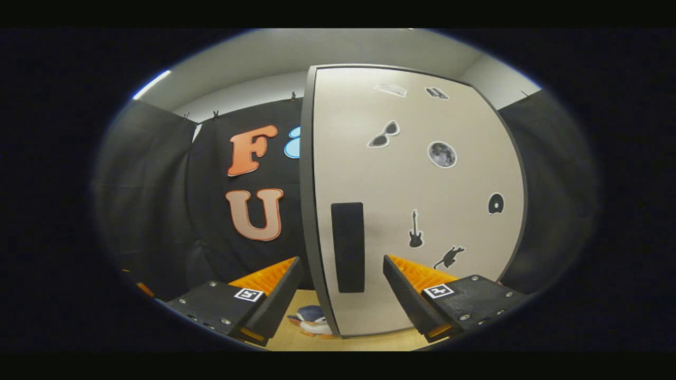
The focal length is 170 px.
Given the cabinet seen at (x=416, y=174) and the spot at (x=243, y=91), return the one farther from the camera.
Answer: spot at (x=243, y=91)
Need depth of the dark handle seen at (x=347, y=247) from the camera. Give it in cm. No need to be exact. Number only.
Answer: 20
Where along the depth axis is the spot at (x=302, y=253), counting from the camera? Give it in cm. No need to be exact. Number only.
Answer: 79
